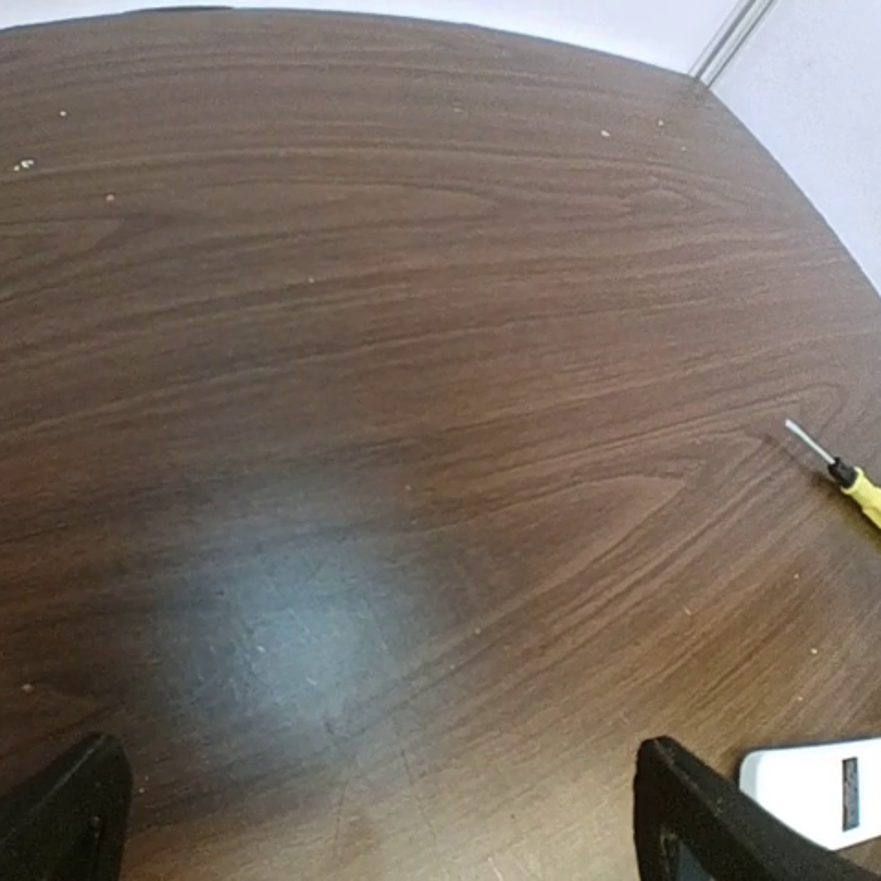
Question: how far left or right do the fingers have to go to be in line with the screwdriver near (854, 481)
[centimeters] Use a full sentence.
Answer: The lateral move that lines the hand up with the screwdriver near (854, 481) is 30.0cm to the right.

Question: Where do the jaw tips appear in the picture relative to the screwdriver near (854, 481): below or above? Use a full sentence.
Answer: In the picture, the jaw tips are below the screwdriver near (854, 481).

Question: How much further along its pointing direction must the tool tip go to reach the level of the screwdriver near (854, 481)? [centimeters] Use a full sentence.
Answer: Ignoring sideways offset, the screwdriver near (854, 481) is ahead of the fingertips along the gripper's axis by 21.6cm.

